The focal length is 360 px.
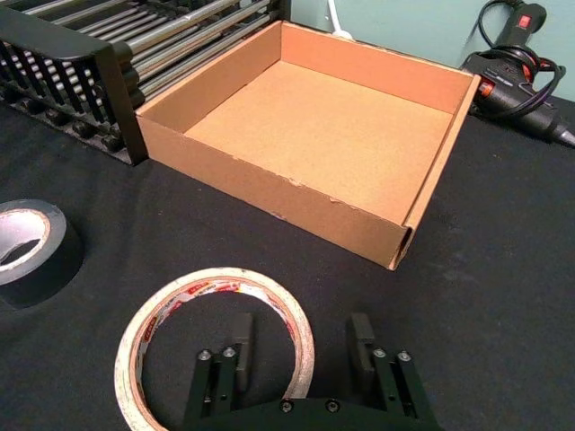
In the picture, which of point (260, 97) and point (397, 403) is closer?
point (397, 403)

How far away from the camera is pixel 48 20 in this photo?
0.357 meters

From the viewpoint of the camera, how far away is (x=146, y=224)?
0.228 m

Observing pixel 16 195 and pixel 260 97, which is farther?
pixel 260 97

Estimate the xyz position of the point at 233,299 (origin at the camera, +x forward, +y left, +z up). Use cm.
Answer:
(19.6, 3.1, -4.4)

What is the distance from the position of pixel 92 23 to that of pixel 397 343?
452 mm

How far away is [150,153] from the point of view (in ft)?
0.869

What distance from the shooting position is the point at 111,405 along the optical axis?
0.159 metres

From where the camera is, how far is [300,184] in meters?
0.202

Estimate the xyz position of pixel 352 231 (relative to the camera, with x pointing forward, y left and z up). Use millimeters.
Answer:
(205, -36, -6)

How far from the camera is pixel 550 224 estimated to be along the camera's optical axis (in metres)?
0.240

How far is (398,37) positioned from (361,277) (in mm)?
327

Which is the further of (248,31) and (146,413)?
(248,31)

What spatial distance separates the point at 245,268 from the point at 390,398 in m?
0.104

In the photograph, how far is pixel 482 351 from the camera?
181 millimetres

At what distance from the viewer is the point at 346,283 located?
0.205 metres

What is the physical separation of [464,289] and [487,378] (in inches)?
1.95

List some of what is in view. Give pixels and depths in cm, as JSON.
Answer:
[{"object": "silver tape", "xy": [54, 270], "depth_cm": 18.7}, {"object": "white tape", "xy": [216, 277], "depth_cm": 19.5}]
